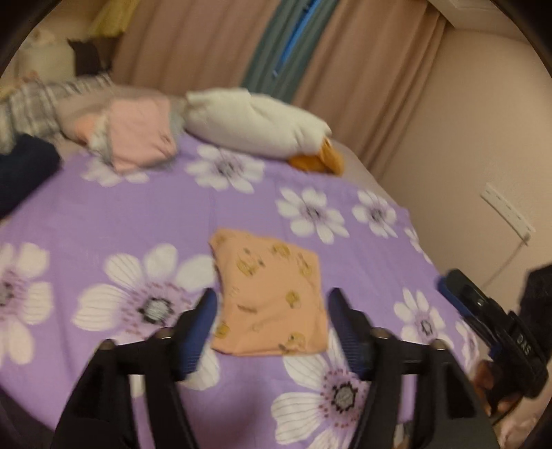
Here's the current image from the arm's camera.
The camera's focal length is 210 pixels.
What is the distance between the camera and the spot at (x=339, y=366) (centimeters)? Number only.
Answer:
27.1
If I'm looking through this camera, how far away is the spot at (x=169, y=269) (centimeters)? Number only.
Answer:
30.1
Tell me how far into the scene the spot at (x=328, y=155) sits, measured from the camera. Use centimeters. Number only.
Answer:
67.7
